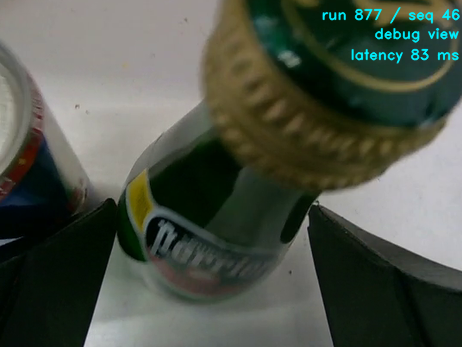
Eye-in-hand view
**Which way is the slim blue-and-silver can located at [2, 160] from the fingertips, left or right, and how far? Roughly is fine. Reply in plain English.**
The TCP must translate sideways to align with the slim blue-and-silver can located at [2, 160], by 0.04 m to the left.

